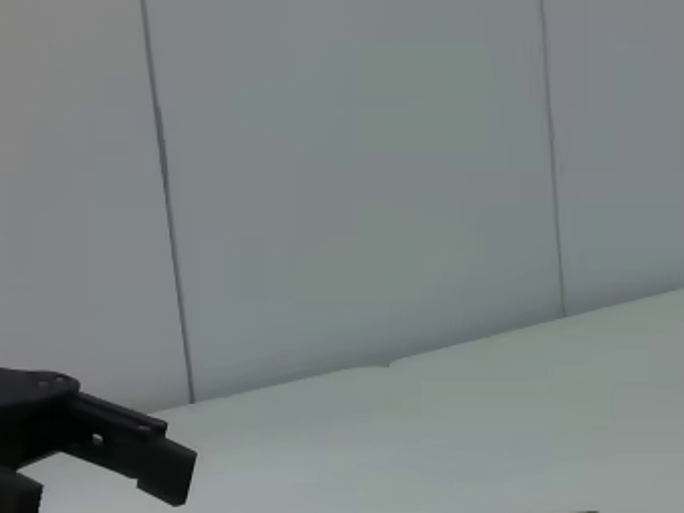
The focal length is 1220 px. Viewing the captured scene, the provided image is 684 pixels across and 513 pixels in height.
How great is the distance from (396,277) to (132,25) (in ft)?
1.012

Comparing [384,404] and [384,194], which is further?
[384,194]

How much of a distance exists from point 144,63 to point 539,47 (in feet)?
1.257

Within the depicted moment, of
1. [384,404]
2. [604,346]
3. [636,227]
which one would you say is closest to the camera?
[384,404]

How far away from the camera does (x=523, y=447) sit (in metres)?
0.739

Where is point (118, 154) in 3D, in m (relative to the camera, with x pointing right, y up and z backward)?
(-0.168, 0.077, -0.925)

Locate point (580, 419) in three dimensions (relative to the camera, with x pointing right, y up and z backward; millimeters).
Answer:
(154, -105, -789)

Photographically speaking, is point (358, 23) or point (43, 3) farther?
point (358, 23)

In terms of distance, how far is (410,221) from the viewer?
1.060m

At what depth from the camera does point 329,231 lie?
40.14 inches

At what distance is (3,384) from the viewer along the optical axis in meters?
0.474

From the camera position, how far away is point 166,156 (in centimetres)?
94.4

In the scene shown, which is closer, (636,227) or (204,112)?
(204,112)

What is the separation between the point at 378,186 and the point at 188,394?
0.241m

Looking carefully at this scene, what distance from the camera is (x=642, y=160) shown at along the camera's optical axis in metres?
1.192

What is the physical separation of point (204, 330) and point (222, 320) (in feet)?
0.056

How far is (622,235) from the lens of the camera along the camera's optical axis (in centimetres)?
118.4

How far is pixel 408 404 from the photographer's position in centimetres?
87.3

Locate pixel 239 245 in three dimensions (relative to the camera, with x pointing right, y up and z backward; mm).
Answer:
(-82, 9, -978)

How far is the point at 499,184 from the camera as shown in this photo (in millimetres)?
1107

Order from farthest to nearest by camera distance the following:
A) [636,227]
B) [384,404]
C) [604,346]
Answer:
[636,227] > [604,346] > [384,404]

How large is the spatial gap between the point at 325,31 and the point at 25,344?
350 mm

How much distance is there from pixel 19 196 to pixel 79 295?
0.085 metres
